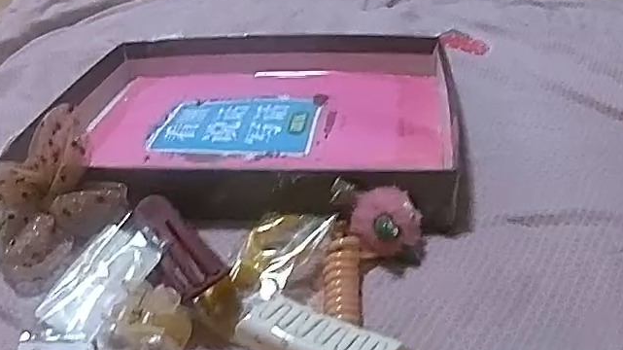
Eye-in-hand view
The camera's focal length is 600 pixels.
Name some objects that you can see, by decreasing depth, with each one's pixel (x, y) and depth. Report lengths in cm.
pink box: [245, 127]; 44.5 cm
blue card: [254, 126]; 44.5 cm

